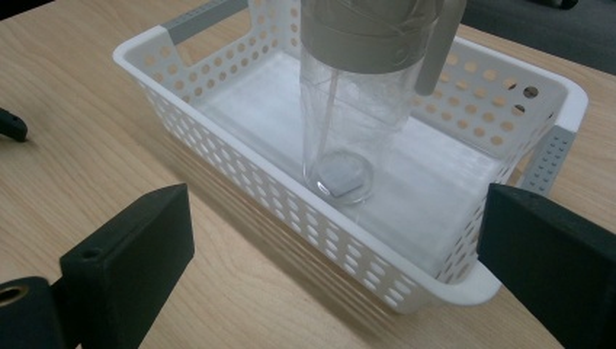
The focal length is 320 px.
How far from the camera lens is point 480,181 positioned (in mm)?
241

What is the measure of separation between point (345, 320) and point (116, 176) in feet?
0.656

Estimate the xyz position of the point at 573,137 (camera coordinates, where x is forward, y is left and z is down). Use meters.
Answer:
(0.169, -0.144, -0.020)

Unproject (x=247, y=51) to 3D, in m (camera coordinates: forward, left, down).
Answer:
(0.304, 0.058, -0.118)

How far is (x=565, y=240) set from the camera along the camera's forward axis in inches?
2.58

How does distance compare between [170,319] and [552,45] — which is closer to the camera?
[170,319]

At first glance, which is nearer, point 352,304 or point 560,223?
point 560,223

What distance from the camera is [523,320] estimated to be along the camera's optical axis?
0.596 feet

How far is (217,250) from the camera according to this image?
0.686 feet

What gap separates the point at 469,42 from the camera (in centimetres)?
22.1

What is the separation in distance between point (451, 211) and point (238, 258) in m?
0.152

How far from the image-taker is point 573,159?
25.4 centimetres

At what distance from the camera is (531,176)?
16.1 centimetres

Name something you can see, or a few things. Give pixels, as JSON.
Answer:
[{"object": "clear bottle", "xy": [349, 124]}]

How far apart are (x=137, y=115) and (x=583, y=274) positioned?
1.036ft

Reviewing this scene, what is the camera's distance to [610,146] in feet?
0.858

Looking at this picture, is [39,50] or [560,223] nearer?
[560,223]

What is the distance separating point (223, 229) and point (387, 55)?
153mm
